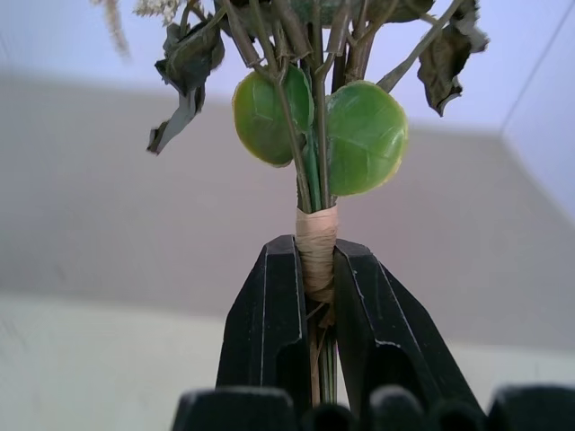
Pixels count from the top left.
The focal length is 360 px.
Prompt: How much more depth does the spot at column 27, row 348 have than the spot at column 292, row 23? Roughly is fine.
Response: 0.15 metres

Prompt: What's the camera depth reading for the spot at column 314, row 203? Roughly is fine.
Response: 0.09 metres

Prompt: What distance separates the spot at column 299, row 66 from the spot at column 292, row 23? Roughly is fine.
Response: 0.01 metres

Prompt: More than 0.13 metres between the camera and the spot at column 299, row 66? True or false?
Response: false

Prompt: Camera distance of the spot at column 358, row 176? Roughly is fine.
Response: 0.09 metres

Prompt: What's the camera's distance to the spot at column 315, row 35? Roughly is fine.
Response: 0.08 metres

Prompt: Estimate the distance from the camera to the spot at column 357, row 36. Roughly is fine.
Response: 0.09 metres

